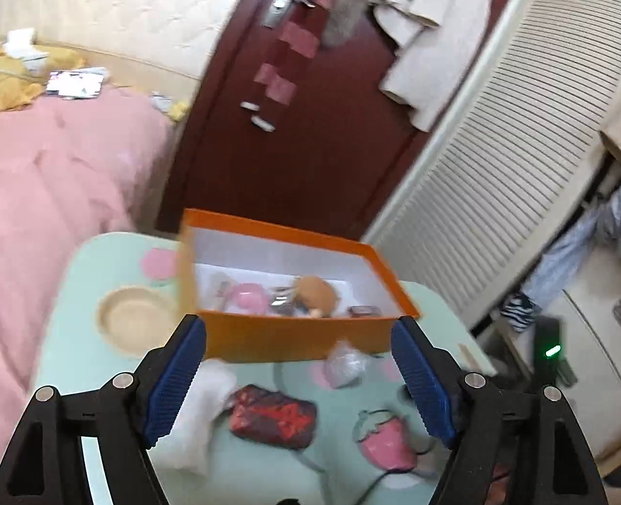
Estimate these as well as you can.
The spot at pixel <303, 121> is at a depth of 0.899 m.
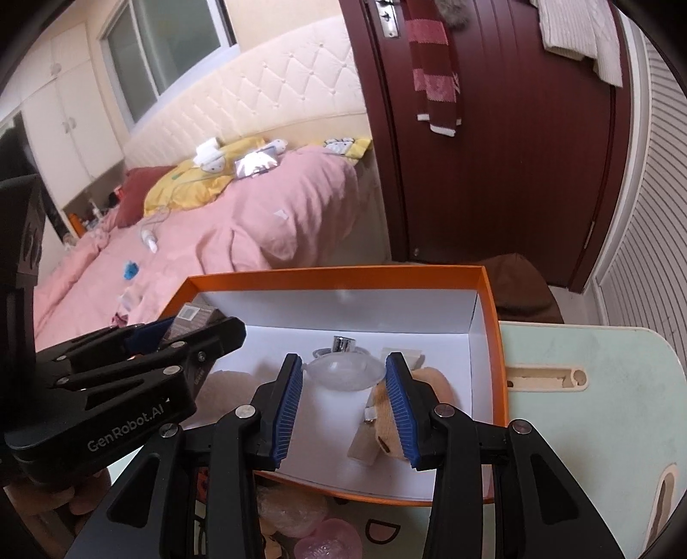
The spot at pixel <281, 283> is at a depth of 0.192 m.
